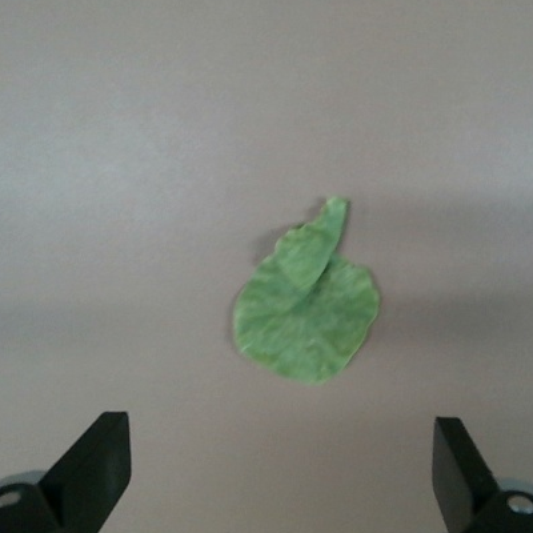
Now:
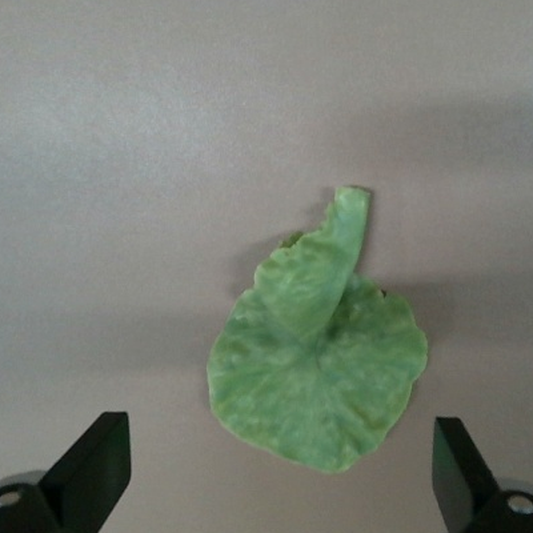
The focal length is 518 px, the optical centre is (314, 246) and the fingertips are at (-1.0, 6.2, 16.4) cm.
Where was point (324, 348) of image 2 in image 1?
[311, 301]
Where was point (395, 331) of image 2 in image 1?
[358, 291]
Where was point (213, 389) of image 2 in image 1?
[237, 325]
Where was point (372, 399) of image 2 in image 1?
[341, 336]
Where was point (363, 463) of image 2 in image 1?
[332, 383]
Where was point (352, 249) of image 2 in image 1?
[335, 235]
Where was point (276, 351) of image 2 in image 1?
[281, 300]
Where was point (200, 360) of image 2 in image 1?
[228, 307]
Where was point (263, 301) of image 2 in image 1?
[278, 264]
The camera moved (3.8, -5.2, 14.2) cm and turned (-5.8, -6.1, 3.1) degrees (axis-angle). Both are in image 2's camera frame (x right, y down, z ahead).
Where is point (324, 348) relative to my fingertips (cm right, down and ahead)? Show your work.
Same point in image 1: (311, 301)
Lens distortion: small
Without the rotation = (311, 301) rotated by (5.8, 6.1, -3.1) degrees = (368, 247)
Shift in y = 247 - 348 = -101 px
Pixels from centre = 247 - 246 = 1 px
Depth = (focal length * move down - pixels from centre * move ahead) / shift = (518 * (-5.2) - 1 * 14.2) / (-101) = (-2693.6 - 14.2) / (-101) = -2707.8 / (-101) = 26.8 cm
Right of the camera = (x - centre x) * depth / focal length = (324 - 314) * 26.8 / 518 = 0.5 cm
Down from the camera = (y - centre y) * depth / focal length = (348 - 246) * 26.8 / 518 = 5.3 cm
Offset = (right, down, depth) - fingertips = (0.5, 5.3, 26.8) - (-1.0, 6.2, 16.4) = (1.5, -0.9, 10.4) cm
Between the fingers? no
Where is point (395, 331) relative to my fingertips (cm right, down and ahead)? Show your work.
Same point in image 1: (358, 291)
Lens distortion: small
Without the rotation = (358, 291) rotated by (5.8, 6.1, -3.1) degrees = (415, 235)
Shift in y = 235 - 331 = -96 px
Pixels from centre = 235 - 246 = -11 px
Depth = (focal length * move down - pixels from centre * move ahead) / shift = (518 * (-5.2) - (-11) * 14.2) / (-96) = (-2693.6 - (-156.2)) / (-96) = -2537.4 / (-96) = 26.4 cm
Right of the camera = (x - centre x) * depth / focal length = (395 - 314) * 26.4 / 518 = 4.1 cm
Down from the camera = (y - centre y) * depth / focal length = (331 - 246) * 26.4 / 518 = 4.3 cm
Offset = (right, down, depth) - fingertips = (4.1, 4.3, 26.4) - (-1.0, 6.2, 16.4) = (5.1, -1.9, 10.0) cm
Between the fingers? no
